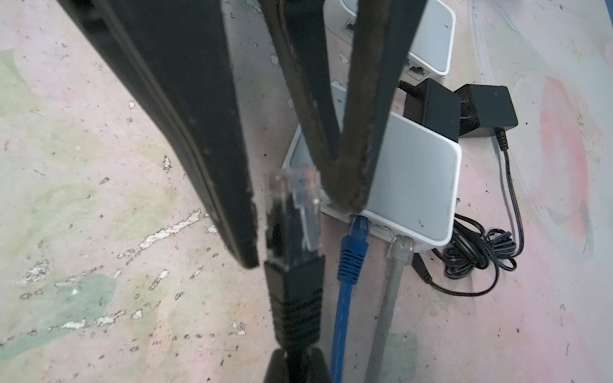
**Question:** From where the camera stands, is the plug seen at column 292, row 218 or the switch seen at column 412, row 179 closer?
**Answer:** The plug.

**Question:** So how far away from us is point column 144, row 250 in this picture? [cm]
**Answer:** About 15.8 centimetres.

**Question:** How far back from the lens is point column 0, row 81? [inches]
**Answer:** About 5.7 inches.

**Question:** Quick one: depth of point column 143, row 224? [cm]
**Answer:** About 16.0 centimetres.

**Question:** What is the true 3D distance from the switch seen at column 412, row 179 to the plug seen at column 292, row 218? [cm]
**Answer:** About 14.2 centimetres.

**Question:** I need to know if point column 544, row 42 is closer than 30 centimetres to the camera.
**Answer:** No.

